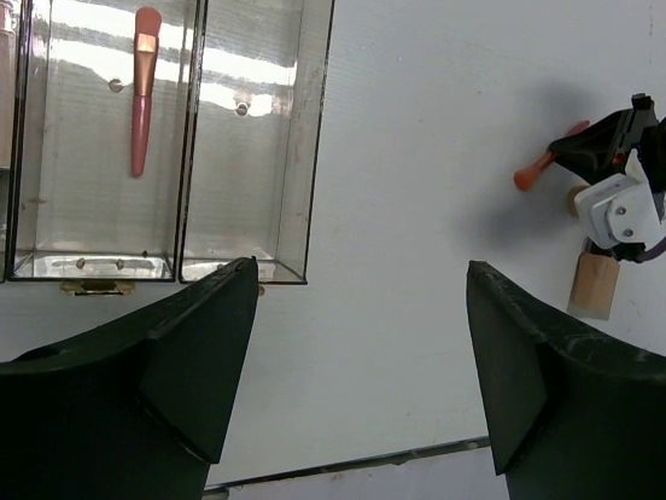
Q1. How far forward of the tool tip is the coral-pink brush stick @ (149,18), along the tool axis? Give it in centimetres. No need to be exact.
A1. 21cm.

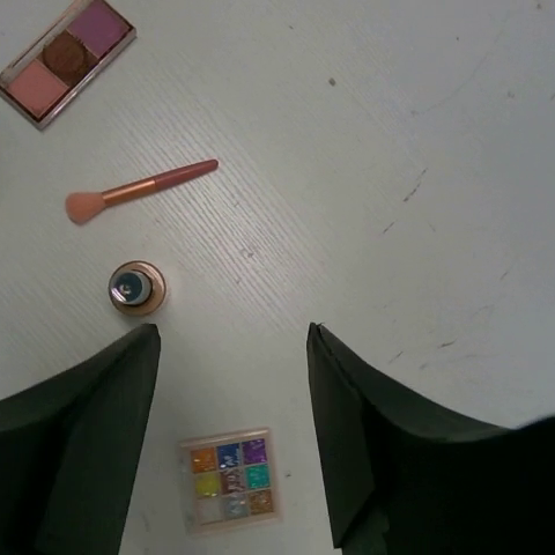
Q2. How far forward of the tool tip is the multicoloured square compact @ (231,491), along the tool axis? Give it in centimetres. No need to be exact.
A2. 1cm.

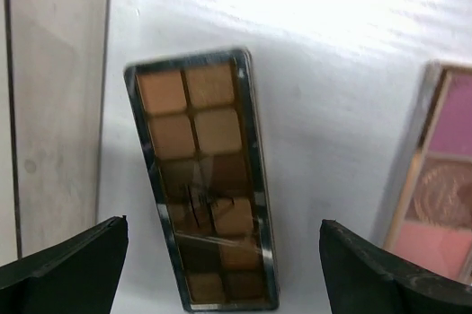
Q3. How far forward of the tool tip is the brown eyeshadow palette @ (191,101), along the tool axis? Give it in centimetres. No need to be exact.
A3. 4cm.

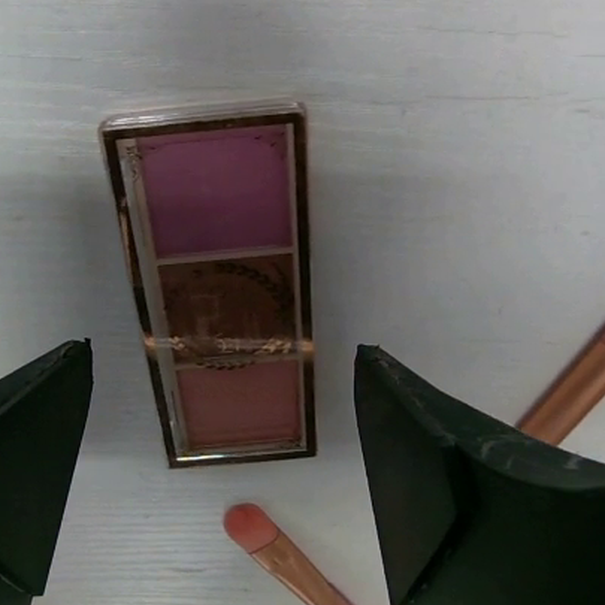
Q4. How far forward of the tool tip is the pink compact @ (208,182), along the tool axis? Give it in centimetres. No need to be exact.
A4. 3cm.

